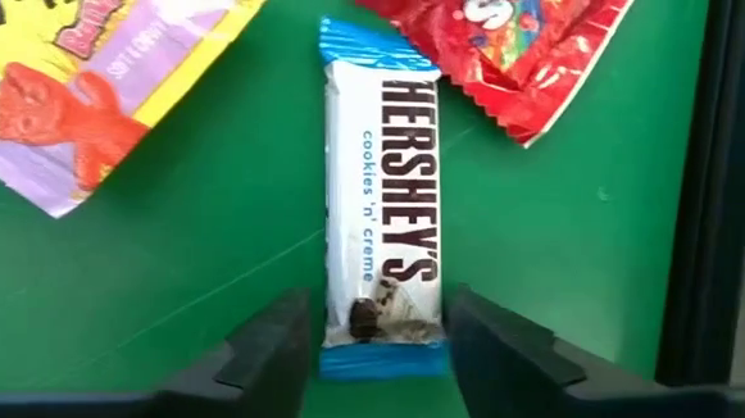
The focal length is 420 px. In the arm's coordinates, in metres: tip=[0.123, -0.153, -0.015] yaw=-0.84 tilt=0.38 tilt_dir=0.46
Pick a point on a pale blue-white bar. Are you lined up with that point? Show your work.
Pale blue-white bar: at (382, 192)
Spot straight below the gripper: (381, 301)
Offset right in the picture ≈ -0.002 m
Offset up in the picture ≈ 0.027 m
Picture right, in the arm's axes = (cos(yaw), sin(yaw)) = (cos(-0.84), sin(-0.84)) = (0.667, -0.745)
Picture up, in the arm's axes = (-sin(yaw), cos(yaw)) = (0.745, 0.667)
Move = offset right × picture right + offset up × picture up = -0.002 × (0.667, -0.745) + 0.027 × (0.745, 0.667) = (0.019, 0.019) m
New position = tip + move = (0.123, -0.153) + (0.019, 0.019) = (0.142, -0.134) m
Length of the move = √(0.019² + 0.019²) = 0.027 m
Lined up (within 0.02 m)? 0.027 ≥ 0.02, so no
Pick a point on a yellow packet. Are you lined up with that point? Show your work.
Yellow packet: at (66, 89)
Spot straight below the gripper: (381, 301)
Offset right in the picture ≈ -0.066 m
Offset up in the picture ≈ 0.045 m
Picture right, in the arm's axes = (cos(yaw), sin(yaw)) = (cos(-0.84), sin(-0.84)) = (0.667, -0.745)
Picture up, in the arm's axes = (-sin(yaw), cos(yaw)) = (0.745, 0.667)
Move = offset right × picture right + offset up × picture up = -0.066 × (0.667, -0.745) + 0.045 × (0.745, 0.667) = (-0.010, 0.079) m
New position = tip + move = (0.123, -0.153) + (-0.010, 0.079) = (0.113, -0.074) m
Length of the move = √((-0.010)² + 0.079²) = 0.080 m
Lined up (within 0.02 m)? 0.080 ≥ 0.02, so no
